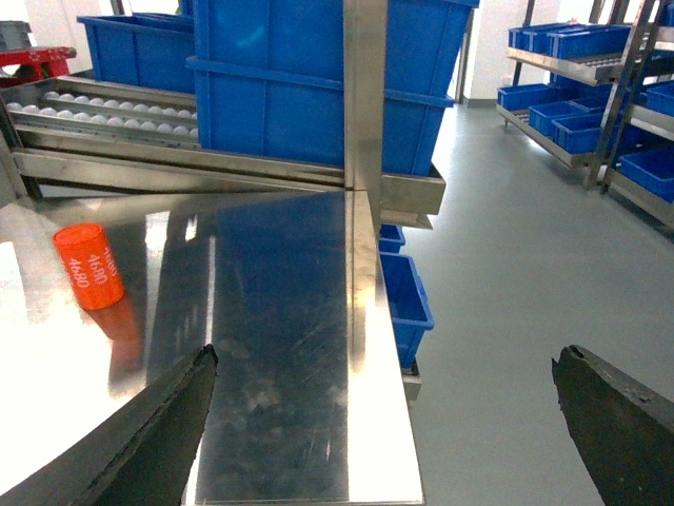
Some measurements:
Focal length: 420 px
**How far back from the lens is pixel 185,475?**
8.9cm.

**How far back from the lens is pixel 259,186?**
77.1cm.

**How far back from the lens is pixel 222,345?**
41.1cm.

